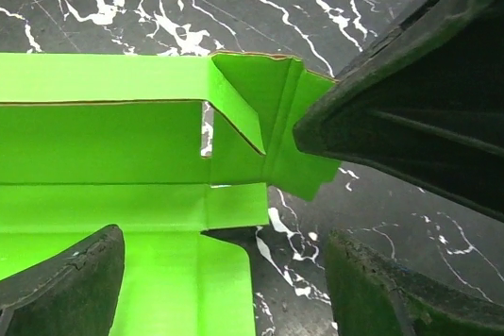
Input: Distance, please: fingertips to the paper box at (10, 151).
Output: 9.2 cm
